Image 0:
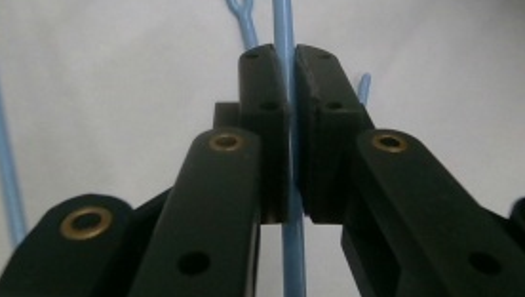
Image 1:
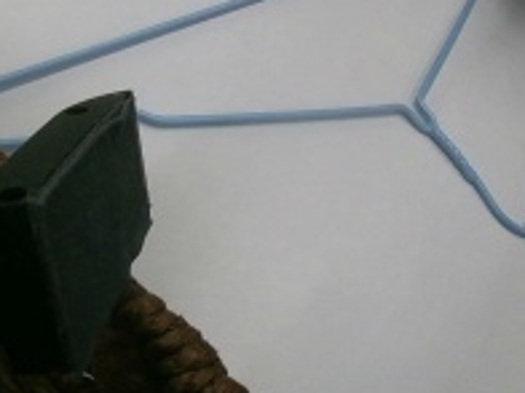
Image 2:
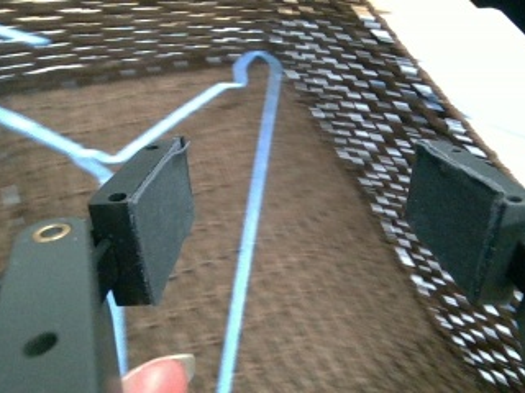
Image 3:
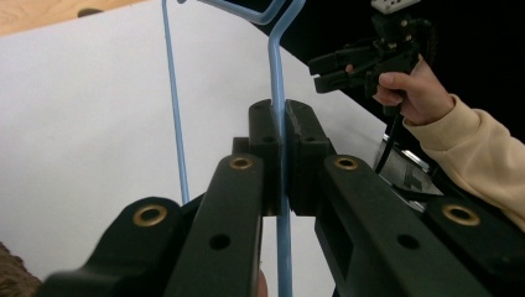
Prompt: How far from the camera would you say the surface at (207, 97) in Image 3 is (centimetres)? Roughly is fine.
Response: 40 cm

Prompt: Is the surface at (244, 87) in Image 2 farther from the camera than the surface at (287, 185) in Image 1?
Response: yes

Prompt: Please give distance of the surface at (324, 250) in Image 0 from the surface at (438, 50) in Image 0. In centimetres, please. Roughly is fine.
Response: 13 cm

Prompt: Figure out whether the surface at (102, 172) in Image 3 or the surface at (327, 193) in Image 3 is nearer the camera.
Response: the surface at (327, 193) in Image 3

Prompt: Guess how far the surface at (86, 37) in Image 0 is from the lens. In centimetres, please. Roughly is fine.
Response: 17 cm

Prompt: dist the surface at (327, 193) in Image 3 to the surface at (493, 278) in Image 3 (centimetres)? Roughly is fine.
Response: 4 cm

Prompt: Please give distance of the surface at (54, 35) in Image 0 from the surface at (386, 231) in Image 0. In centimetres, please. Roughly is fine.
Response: 16 cm

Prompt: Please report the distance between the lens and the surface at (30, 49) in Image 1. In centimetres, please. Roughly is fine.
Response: 27 cm

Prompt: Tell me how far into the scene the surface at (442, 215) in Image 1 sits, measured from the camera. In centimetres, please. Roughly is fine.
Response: 28 cm

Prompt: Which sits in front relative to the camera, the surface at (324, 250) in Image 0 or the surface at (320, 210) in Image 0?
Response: the surface at (320, 210) in Image 0

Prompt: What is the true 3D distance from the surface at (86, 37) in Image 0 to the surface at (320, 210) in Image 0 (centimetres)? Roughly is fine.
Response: 13 cm

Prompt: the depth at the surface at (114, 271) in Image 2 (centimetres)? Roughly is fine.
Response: 8 cm

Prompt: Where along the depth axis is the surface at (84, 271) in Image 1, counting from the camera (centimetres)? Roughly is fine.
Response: 9 cm

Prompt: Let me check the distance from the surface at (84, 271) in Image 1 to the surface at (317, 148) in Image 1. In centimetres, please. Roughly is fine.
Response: 21 cm

